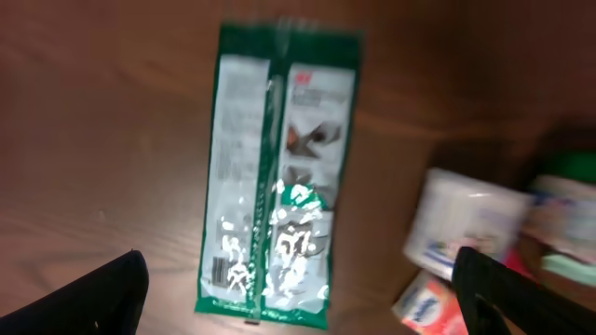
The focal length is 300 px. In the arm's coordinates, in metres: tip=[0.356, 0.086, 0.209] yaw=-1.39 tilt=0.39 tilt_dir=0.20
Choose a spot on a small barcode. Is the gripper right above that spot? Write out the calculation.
Small barcode: at (221, 270)
Spot straight below the gripper: (298, 195)
Gap right in the picture ≈ -0.080 m
Gap up in the picture ≈ -0.080 m
Picture right, in the arm's axes = (cos(yaw), sin(yaw)) = (cos(-1.39), sin(-1.39)) = (0.180, -0.984)
Picture up, in the arm's axes = (-sin(yaw), cos(yaw)) = (0.984, 0.180)
Move = gap right × picture right + gap up × picture up = -0.080 × (0.180, -0.984) + (-0.080) × (0.984, 0.180) = (-0.093, 0.064) m
New position = tip + move = (0.356, 0.086) + (-0.093, 0.064) = (0.263, 0.150) m
Distance to move = √((-0.093)² + 0.064²) = 0.113 m
Lined up (within 0.02 m)? 0.113 ≥ 0.02, so no
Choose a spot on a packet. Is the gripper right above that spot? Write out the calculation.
Packet: at (275, 177)
Spot straight below the gripper: (298, 195)
Gap right in the picture ≈ -0.022 m
Gap up in the picture ≈ 0.018 m
Picture right, in the arm's axes = (cos(yaw), sin(yaw)) = (cos(-1.39), sin(-1.39)) = (0.180, -0.984)
Picture up, in the arm's axes = (-sin(yaw), cos(yaw)) = (0.984, 0.180)
Move = gap right × picture right + gap up × picture up = -0.022 × (0.180, -0.984) + 0.018 × (0.984, 0.180) = (0.014, 0.025) m
New position = tip + move = (0.356, 0.086) + (0.014, 0.025) = (0.370, 0.111) m
Distance to move = √(0.014² + 0.025²) = 0.029 m
Lined up (within 0.02 m)? 0.029 ≥ 0.02, so no
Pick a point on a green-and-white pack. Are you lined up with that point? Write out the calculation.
Green-and-white pack: at (568, 186)
Spot straight below the gripper: (298, 195)
Gap right in the picture ≈ 0.228 m
Gap up in the picture ≈ 0.013 m
Picture right, in the arm's axes = (cos(yaw), sin(yaw)) = (cos(-1.39), sin(-1.39)) = (0.180, -0.984)
Picture up, in the arm's axes = (-sin(yaw), cos(yaw)) = (0.984, 0.180)
Move = gap right × picture right + gap up × picture up = 0.228 × (0.180, -0.984) + 0.013 × (0.984, 0.180) = (0.054, -0.222) m
New position = tip + move = (0.356, 0.086) + (0.054, -0.222) = (0.410, -0.136) m
Distance to move = √(0.054² + (-0.222)²) = 0.228 m
Lined up (within 0.02 m)? 0.228 ≥ 0.02, so no
